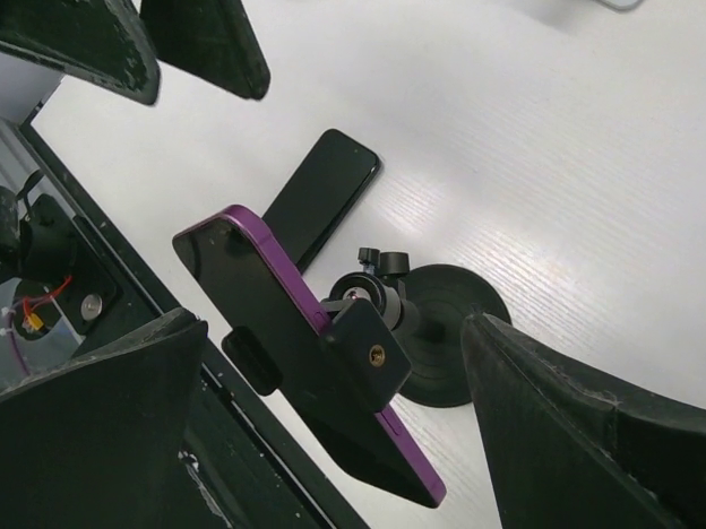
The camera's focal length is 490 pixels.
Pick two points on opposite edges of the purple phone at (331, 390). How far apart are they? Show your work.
True span ≈ 13.8 cm
Opposite edges: (207, 220), (412, 500)
Apparent span = √((412 - 207)² + (500 - 220)²) = 347 px
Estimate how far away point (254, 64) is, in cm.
19.5
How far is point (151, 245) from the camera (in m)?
0.531
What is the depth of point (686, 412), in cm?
7.4
